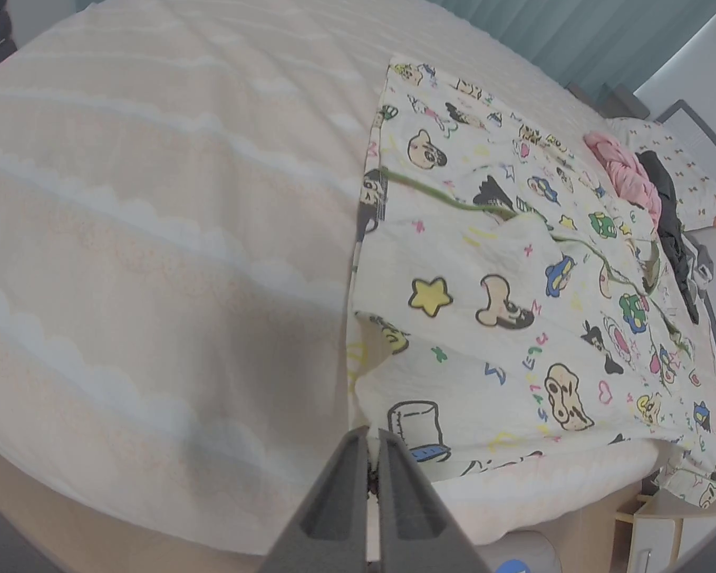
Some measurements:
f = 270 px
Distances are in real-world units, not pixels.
Checking: how far is point (251,238) from point (174,190)?

The distance is about 0.054 meters.

What depth would a depth sensor at the camera report for point (174,190)?

It's roughly 0.129 meters from the lens.

Find the depth of point (155,401).

Point (155,401) sits about 0.092 meters away.

Where along the depth axis is point (251,238), counting from the camera?

Looks like 0.133 meters.

What's the camera depth reading for point (295,281)?

0.132 meters, roughly.

What's the as-the-crow-flies distance from point (177,258) to point (295,281)?

About 0.058 meters apart.

Compute the depth of point (427,360) in camera coordinates.

The depth is 0.121 meters.

